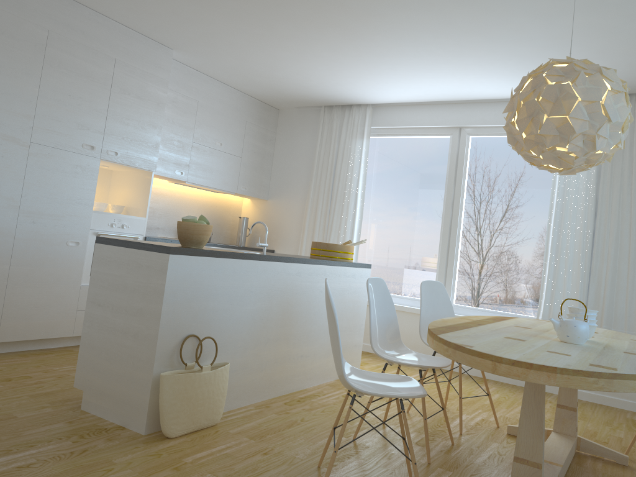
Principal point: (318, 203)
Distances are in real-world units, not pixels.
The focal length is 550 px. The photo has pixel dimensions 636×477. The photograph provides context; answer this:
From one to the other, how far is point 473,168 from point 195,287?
3.57m

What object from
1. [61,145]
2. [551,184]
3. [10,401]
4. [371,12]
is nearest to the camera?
[10,401]

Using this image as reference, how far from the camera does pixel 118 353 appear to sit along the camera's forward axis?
9.60 ft

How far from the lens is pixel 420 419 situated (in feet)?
11.8

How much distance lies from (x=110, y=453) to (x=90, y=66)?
307cm

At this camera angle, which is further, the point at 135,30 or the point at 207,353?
the point at 135,30

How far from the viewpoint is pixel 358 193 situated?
6108mm

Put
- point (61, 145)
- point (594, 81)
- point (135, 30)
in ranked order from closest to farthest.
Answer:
point (594, 81)
point (61, 145)
point (135, 30)

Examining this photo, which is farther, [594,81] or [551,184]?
[551,184]

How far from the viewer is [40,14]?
402 centimetres

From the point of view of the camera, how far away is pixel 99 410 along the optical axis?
2.95 metres

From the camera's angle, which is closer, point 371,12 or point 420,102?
point 371,12

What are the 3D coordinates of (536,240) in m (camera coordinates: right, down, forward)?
(2.09, 0.35, 5.24)

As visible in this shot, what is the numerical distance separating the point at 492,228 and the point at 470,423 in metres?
2.31

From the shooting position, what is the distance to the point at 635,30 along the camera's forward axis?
3.63m

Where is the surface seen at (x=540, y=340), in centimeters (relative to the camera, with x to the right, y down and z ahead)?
(104, 64, 258)

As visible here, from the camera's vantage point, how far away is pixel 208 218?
6.51 metres

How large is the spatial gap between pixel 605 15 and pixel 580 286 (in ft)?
7.74

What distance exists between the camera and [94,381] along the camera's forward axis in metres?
2.99

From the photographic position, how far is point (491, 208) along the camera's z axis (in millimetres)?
5498

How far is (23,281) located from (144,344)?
68.8 inches

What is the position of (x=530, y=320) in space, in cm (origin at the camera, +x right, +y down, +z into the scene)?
(140, 77, 362)

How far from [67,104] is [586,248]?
4.49 m
